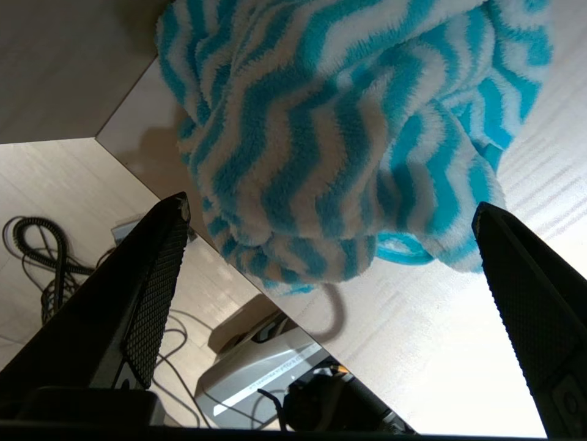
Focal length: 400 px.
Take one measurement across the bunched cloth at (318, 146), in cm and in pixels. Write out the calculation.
Real size ~ 18.5 cm
Endpoints: (180, 146), (509, 146)
Size in the image = 509 - 180 = 329 px
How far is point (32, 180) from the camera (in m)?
1.064
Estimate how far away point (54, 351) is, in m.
0.070
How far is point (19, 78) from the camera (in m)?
0.171
